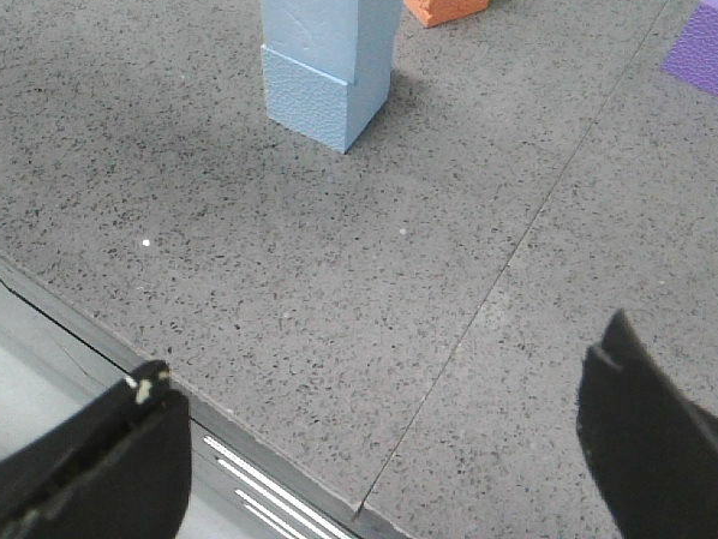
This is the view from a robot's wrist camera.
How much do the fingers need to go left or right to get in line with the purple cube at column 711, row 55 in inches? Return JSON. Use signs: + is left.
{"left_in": -9.4}
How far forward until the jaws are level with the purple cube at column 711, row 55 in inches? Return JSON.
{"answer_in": 13.7}
